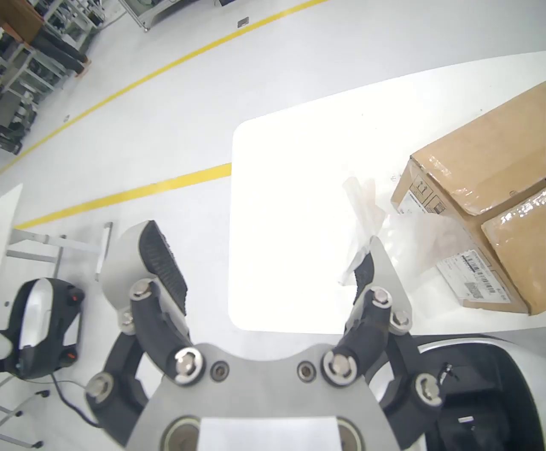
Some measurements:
- Compute the depth of the surface at (x=103, y=177) in camera coordinates. Use metres.
- 1.88m
- I'm trying to figure out if the surface at (x=382, y=99) or the box at (x=481, y=170) is closer to the camera. Which?
- the box at (x=481, y=170)
- At what distance from the camera does the surface at (x=271, y=95) appear? Use metres.
- 1.45m
- How far apart, point to point, are the surface at (x=98, y=354) and the box at (x=481, y=170)? Use metres.
- 2.05m
- Which object has the greater depth, the surface at (x=145, y=148) or the surface at (x=436, y=66)?
- the surface at (x=145, y=148)
- Report the point-to-point distance between the surface at (x=382, y=99) and the surface at (x=458, y=100). Use metres.
- 0.16m
- Checking: how far is the surface at (x=98, y=354) from my camera right now? Use metres.
- 1.33m
- Could you estimate how far the surface at (x=458, y=100) is from the camera? Use metres.
- 0.43m
